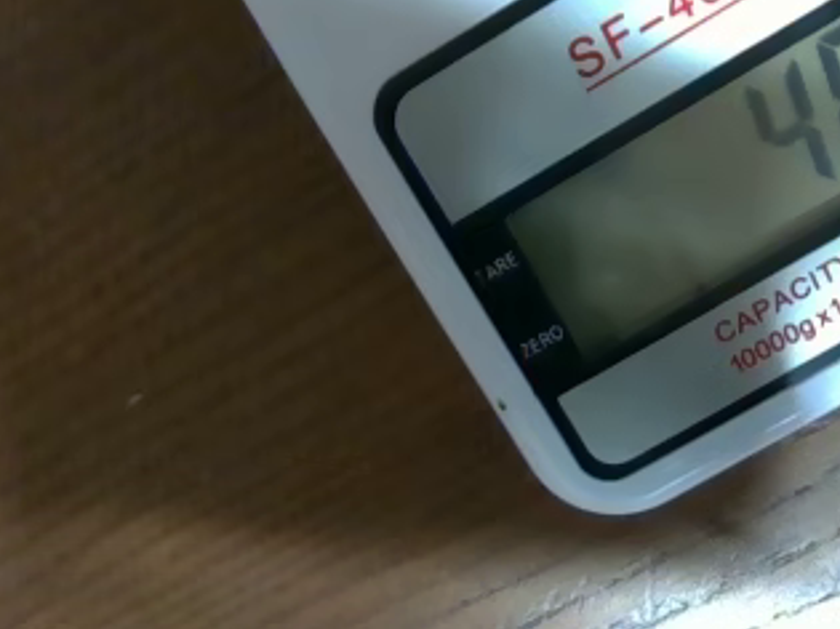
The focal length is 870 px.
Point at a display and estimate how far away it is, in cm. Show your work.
Pixel: (820, 126)
Opposite edges: (698, 101), (782, 244)
Size in pixels = √((782 - 698)² + (244 - 101)²) = 166 px
True size ≈ 2.0 cm
Distance = focal length × true size / size in pixels = 870 × 2.0 / 166 = 10.5 cm
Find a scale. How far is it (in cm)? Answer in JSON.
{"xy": [732, 158], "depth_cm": 10.2}
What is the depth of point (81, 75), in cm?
11.9
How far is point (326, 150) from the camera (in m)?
0.12
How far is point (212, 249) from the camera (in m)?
0.12
